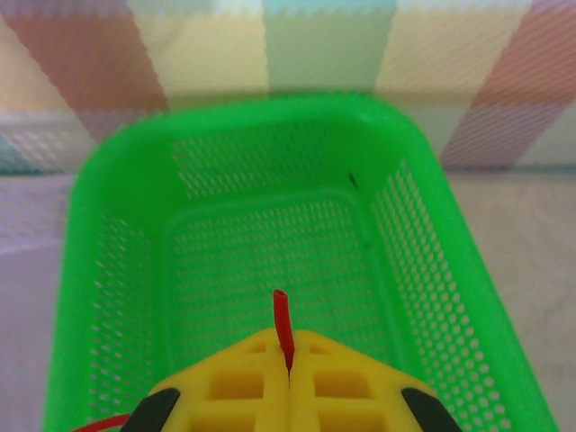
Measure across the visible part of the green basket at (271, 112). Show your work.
True size ~ 26.5 cm
Edge pixels: (64, 263), (481, 263)
Size in pixels = 481 - 64 = 417 px
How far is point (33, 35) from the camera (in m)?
0.246
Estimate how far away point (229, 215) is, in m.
0.341
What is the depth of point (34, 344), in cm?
29.4
